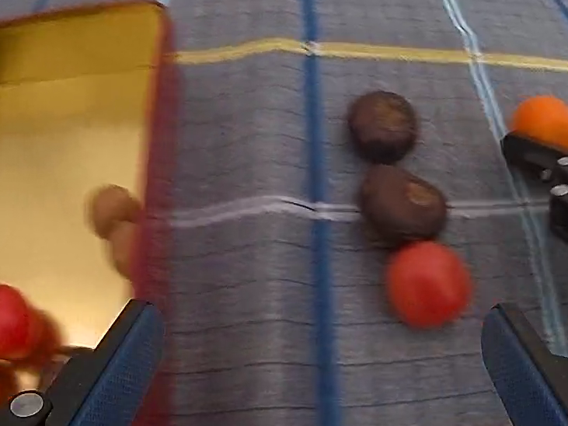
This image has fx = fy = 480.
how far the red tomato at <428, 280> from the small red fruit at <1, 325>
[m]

Around 0.166 m

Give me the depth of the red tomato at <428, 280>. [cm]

Around 16.9 cm

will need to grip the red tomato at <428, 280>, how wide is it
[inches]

Around 1.2 in

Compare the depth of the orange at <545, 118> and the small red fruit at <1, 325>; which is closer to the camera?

The small red fruit

